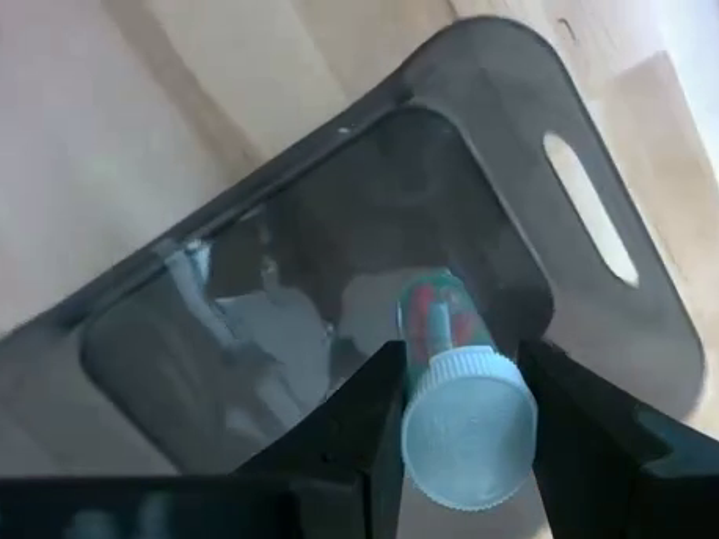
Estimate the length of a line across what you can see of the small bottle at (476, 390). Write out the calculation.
True span ≈ 2.0 cm
Edges: (409, 392), (528, 389)
Span in pixels = √((528 - 409)² + (392 - 389)²) = 119 px
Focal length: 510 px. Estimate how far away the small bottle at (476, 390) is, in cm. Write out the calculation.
Depth = focal length · true span / span in pixels = 510 · 2.0 / 119 = 8.6 cm
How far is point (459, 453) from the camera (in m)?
0.087
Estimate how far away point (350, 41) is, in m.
0.194
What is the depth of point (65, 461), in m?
0.204
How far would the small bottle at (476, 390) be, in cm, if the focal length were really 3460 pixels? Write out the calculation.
Depth = focal length · true span / span in pixels = 3460 · 2.0 / 119 = 58.2 cm
